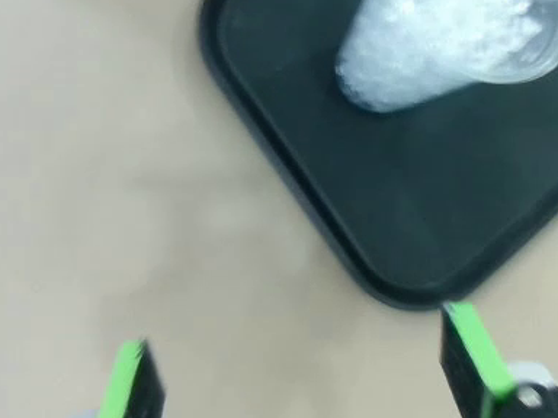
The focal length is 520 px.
Query: What distance is the spot at pixel <470, 356> from the camera at?
Options: 5.9 cm | 11.4 cm
Result: 11.4 cm
Query: So how far away from us is the spot at pixel <294, 396> in this picture?
Options: 101.1 cm | 18.7 cm | 32.9 cm | 57.6 cm
Result: 32.9 cm
Query: Let me know how far beyond the spot at pixel <445, 87> the spot at pixel <468, 270> sits along the viewing direction.
Options: 3.6 cm | 10.0 cm | 5.1 cm | 7.1 cm
Result: 10.0 cm
Query: Along the viewing direction, how far away is the spot at pixel <320, 44>?
Options: 15.9 cm | 67.3 cm | 32.7 cm | 7.7 cm
Result: 32.7 cm
Query: Calculate the distance from the spot at pixel <196, 240> to the spot at pixel <470, 356>.
Options: 11.6 cm | 22.8 cm
Result: 22.8 cm
Query: Less than 70 cm from the camera: is that where the spot at pixel <173, 350> is?
Options: Yes | No
Result: Yes
